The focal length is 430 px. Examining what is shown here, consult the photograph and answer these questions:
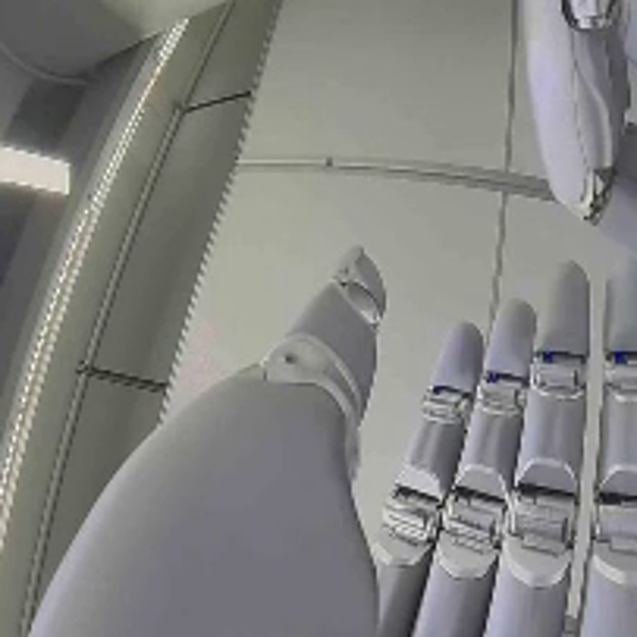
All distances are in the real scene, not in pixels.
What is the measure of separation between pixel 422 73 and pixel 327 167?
0.296 metres

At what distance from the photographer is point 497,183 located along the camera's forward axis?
2.687 feet

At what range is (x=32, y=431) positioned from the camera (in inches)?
44.15

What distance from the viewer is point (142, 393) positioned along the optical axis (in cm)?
122.9

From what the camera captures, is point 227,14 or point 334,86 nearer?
point 334,86

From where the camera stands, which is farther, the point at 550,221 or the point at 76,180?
the point at 76,180

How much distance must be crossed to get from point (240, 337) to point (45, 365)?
716 mm

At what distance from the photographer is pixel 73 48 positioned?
1153mm

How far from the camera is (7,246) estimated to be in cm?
111.7

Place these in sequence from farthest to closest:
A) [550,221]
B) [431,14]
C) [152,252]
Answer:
[152,252]
[431,14]
[550,221]

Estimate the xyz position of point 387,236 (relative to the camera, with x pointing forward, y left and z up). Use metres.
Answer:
(0.874, -0.140, 0.137)

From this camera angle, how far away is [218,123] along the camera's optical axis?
4.576ft

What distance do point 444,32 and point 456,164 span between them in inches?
13.44

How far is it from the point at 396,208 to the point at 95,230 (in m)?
0.976

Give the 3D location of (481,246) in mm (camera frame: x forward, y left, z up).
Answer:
(795, -314, 120)

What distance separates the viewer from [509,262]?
76.4 cm

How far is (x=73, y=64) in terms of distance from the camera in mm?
1205

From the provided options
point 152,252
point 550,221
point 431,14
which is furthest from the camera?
point 152,252

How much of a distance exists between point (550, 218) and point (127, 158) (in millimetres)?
1270

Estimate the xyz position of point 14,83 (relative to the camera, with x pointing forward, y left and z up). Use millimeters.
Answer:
(1158, 990, 672)

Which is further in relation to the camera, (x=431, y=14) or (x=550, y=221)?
(x=431, y=14)

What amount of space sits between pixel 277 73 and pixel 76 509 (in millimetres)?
1216

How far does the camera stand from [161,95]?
1.446 m
